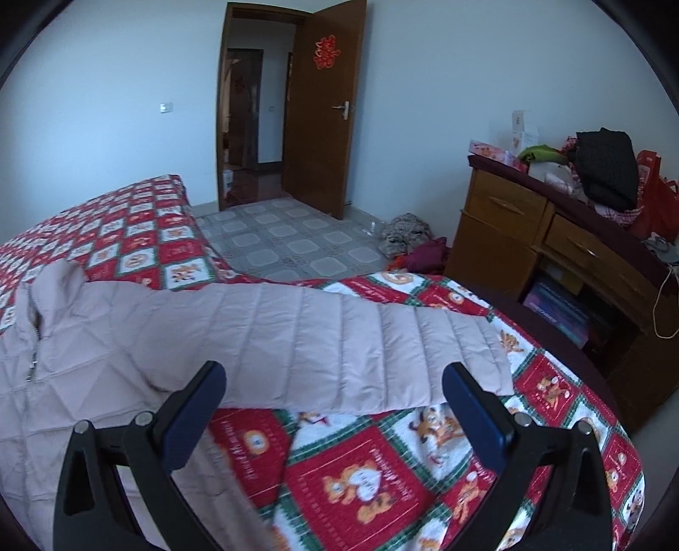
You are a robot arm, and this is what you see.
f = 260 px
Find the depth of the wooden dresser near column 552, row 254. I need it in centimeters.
59.1
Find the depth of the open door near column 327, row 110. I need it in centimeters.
170.9
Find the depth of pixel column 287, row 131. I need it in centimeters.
222.9
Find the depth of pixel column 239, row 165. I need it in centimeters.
336.3
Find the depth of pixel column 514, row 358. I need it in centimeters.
27.2
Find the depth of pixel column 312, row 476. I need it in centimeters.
16.1
